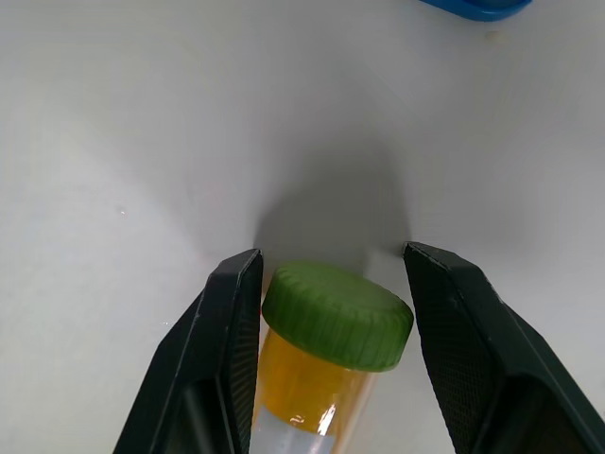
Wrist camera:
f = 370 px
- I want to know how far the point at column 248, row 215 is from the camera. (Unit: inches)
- 4.0 inches.
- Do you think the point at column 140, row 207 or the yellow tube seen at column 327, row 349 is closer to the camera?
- The yellow tube seen at column 327, row 349.
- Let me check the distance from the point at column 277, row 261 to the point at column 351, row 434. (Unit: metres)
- 0.049 metres.
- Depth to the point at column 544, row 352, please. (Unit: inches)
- 2.5 inches.
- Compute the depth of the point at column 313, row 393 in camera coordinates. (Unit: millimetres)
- 86 millimetres.
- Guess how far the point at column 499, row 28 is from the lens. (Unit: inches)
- 3.6 inches.
